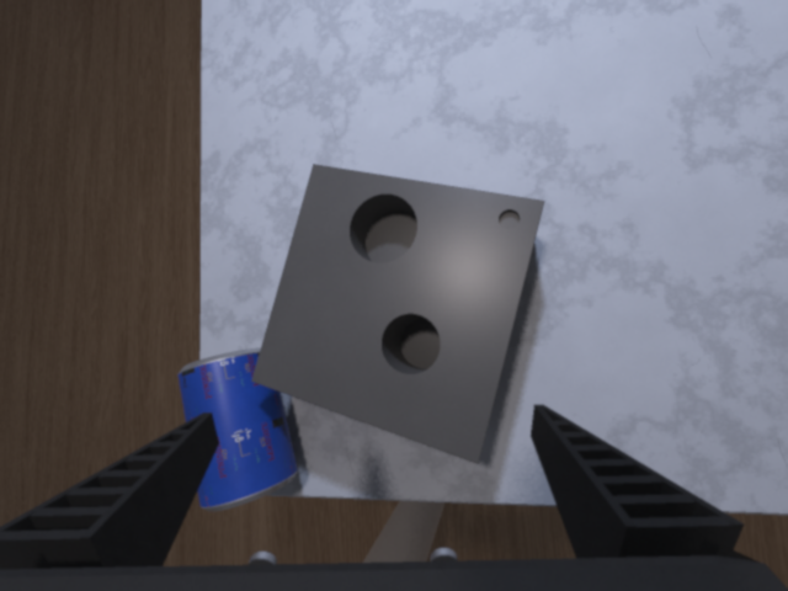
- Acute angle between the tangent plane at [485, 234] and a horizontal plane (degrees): 0
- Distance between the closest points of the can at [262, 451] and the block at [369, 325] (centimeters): 0.9
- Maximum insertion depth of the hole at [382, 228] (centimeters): 3.5
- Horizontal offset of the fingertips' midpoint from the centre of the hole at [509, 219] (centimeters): 11.6
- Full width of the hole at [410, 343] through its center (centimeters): 3.9
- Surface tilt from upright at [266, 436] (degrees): 24
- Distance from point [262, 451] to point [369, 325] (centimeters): 13.0
